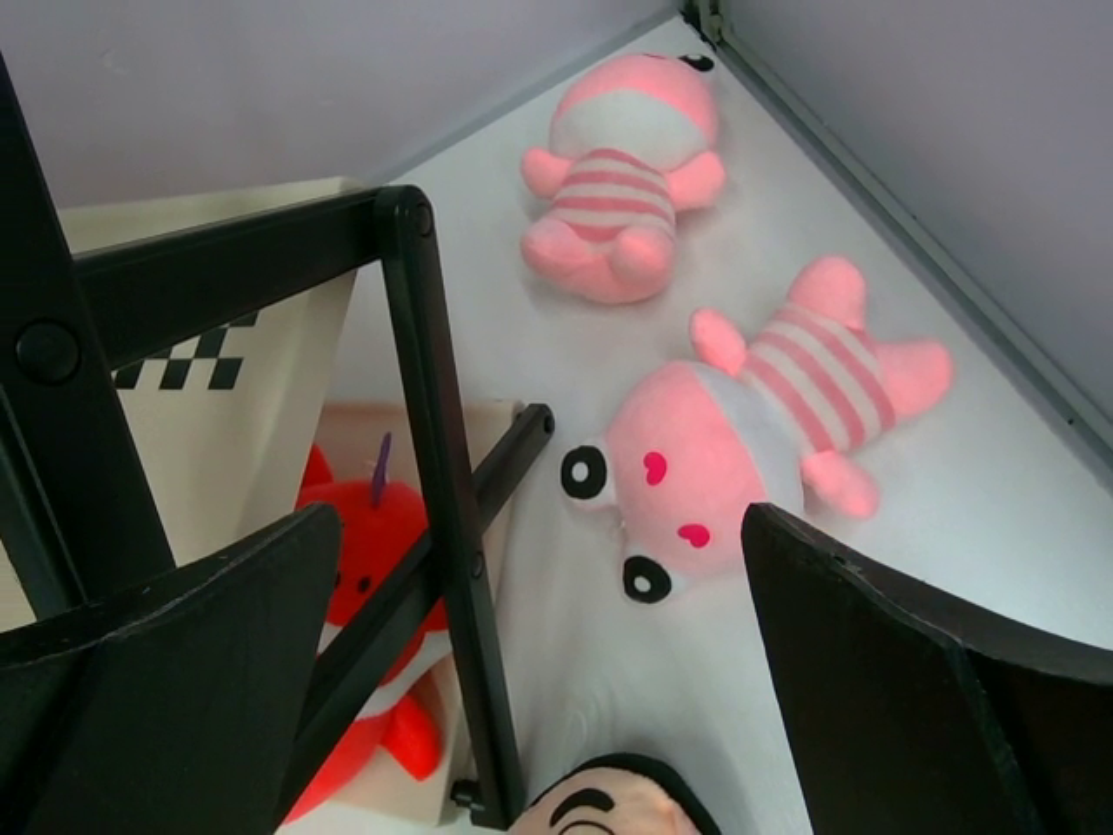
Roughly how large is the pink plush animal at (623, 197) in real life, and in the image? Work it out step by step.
Physical size ~ 15.5 cm
Endpoints: (623, 56), (623, 301)
Size in pixels = 301 - 56 = 245 px
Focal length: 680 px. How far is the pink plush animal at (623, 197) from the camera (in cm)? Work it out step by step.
Depth = focal length * physical size / size in pixels = 680 * 15.5 / 245 = 43.0 cm
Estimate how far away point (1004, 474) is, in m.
0.358
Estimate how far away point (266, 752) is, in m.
0.111
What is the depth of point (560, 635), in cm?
39.5
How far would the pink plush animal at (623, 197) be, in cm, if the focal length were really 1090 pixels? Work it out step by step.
Depth = focal length * physical size / size in pixels = 1090 * 15.5 / 245 = 69.0 cm
